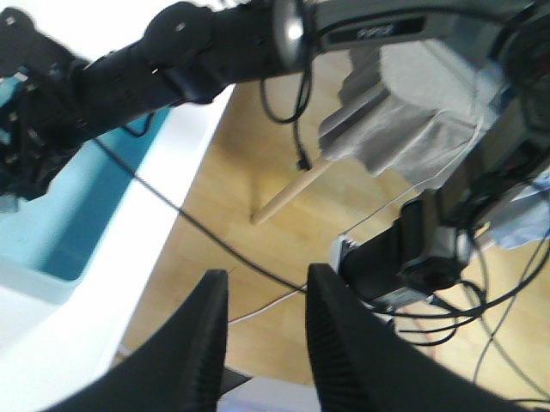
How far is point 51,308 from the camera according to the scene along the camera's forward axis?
43.0 centimetres

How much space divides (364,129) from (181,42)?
75.8 cm

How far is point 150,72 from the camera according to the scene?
1.060ft

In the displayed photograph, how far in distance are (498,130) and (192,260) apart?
1127mm

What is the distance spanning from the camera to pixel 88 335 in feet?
1.427

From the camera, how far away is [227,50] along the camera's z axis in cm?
30.2

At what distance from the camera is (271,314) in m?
1.416

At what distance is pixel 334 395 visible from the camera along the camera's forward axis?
0.268 feet

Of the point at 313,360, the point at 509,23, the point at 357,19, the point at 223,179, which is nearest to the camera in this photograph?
the point at 313,360

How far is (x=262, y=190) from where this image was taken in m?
1.626

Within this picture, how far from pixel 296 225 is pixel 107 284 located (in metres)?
1.193

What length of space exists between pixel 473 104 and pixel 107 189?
2.955 feet

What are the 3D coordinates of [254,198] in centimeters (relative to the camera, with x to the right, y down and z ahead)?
(-7.7, 4.4, 159.1)

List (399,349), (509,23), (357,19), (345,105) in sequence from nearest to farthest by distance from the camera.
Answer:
(399,349)
(509,23)
(357,19)
(345,105)

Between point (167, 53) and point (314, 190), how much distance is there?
146.5 centimetres

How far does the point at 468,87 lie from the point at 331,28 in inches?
36.80

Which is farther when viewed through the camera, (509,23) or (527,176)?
(527,176)

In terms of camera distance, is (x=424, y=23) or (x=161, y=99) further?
(x=161, y=99)

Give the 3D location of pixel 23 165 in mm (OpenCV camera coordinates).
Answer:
(-202, -18, 342)

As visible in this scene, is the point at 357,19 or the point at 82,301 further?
the point at 82,301

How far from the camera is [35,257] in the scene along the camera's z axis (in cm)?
44.5

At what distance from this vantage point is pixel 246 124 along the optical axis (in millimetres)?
1749

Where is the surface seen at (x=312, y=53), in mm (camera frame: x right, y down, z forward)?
(26, -94, 298)
